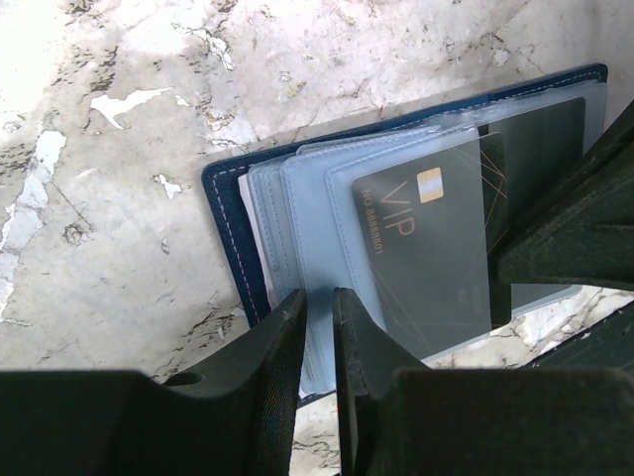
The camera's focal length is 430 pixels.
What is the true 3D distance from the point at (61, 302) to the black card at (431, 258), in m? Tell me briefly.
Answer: 0.122 metres
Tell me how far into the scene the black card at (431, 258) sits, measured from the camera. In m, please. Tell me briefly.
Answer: Somewhere near 0.155 metres.
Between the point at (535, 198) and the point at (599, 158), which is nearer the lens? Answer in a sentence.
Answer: That's the point at (599, 158).
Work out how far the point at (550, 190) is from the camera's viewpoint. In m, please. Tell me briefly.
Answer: Approximately 0.148 metres.
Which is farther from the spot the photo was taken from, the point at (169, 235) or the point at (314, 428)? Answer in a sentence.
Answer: I think the point at (314, 428).
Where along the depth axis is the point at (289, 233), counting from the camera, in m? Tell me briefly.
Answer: Roughly 0.142 metres from the viewpoint.
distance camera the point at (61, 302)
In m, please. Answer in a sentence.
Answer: I'd estimate 0.134 metres.
